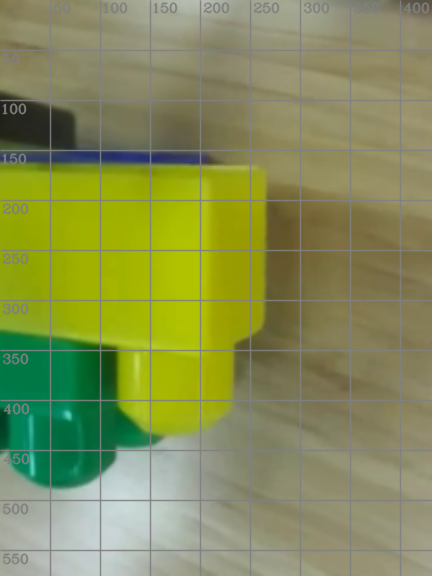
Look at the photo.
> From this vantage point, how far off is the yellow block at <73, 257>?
17.2 centimeters
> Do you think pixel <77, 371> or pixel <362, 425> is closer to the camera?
pixel <77, 371>
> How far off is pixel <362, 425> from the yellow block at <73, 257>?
9.5 centimeters
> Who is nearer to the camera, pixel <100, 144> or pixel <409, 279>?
pixel <409, 279>
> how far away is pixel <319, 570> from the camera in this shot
23.9 centimeters
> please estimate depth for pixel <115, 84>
24.4 centimeters
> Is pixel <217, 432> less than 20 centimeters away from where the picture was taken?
nope
